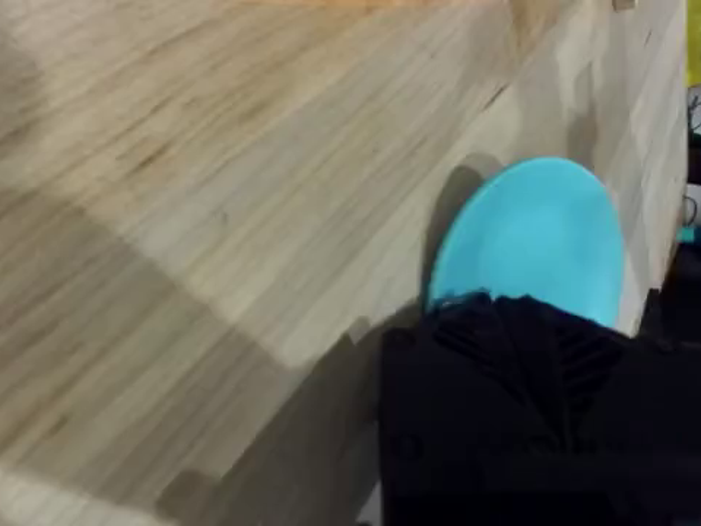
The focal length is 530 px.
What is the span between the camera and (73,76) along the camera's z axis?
0.302ft

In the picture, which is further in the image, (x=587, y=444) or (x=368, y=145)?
(x=368, y=145)

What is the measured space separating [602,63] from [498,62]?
0.664 feet

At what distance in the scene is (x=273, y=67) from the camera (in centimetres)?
12.8

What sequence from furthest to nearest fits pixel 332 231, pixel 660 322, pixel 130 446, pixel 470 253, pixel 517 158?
1. pixel 660 322
2. pixel 517 158
3. pixel 470 253
4. pixel 332 231
5. pixel 130 446

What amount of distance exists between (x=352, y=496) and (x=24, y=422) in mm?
103

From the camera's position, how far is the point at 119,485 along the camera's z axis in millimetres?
102

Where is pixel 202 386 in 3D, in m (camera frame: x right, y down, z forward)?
(-0.032, 0.027, 0.117)

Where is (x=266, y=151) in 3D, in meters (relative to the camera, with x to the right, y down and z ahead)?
(-0.020, -0.027, 0.128)

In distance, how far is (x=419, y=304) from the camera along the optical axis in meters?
0.18

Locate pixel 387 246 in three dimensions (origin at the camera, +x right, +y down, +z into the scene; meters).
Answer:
(0.012, -0.005, 0.172)

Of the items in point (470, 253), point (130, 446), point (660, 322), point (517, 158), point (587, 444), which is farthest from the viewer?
point (660, 322)

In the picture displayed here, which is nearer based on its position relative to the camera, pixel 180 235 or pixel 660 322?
pixel 180 235

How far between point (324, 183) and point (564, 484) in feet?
0.30

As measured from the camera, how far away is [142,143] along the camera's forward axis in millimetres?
103

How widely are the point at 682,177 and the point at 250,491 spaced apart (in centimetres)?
93.4

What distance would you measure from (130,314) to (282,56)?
71mm

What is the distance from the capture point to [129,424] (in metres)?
0.10

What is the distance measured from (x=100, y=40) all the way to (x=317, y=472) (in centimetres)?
11.7

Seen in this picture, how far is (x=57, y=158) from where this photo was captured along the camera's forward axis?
0.298ft

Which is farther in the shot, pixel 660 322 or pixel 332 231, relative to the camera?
pixel 660 322

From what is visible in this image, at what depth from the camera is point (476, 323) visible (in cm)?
16.9

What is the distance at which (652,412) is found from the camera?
0.13 metres
